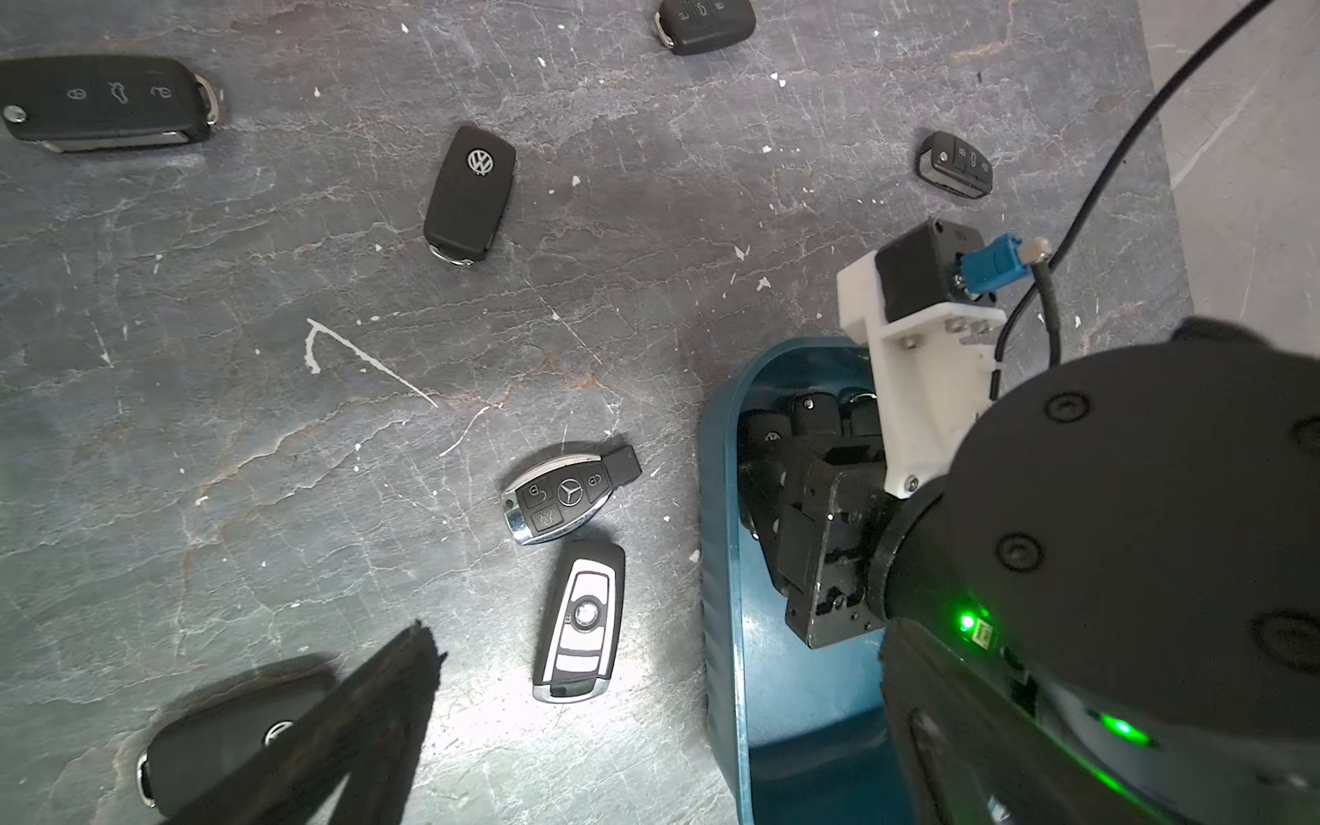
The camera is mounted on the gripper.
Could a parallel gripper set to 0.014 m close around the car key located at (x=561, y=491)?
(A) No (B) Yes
A
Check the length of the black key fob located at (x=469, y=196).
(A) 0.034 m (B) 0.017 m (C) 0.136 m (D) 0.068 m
D
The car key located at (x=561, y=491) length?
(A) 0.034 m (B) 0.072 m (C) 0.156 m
B
